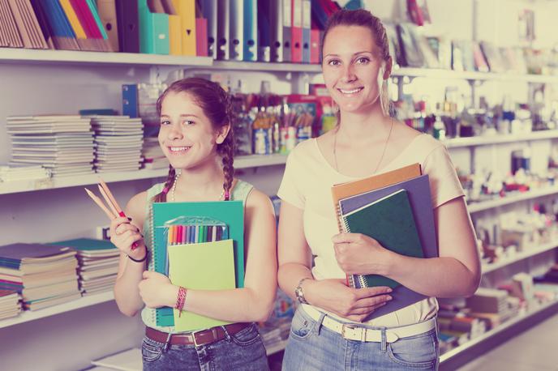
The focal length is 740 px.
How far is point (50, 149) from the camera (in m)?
2.543
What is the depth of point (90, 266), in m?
2.656
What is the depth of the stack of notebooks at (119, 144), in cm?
267.0
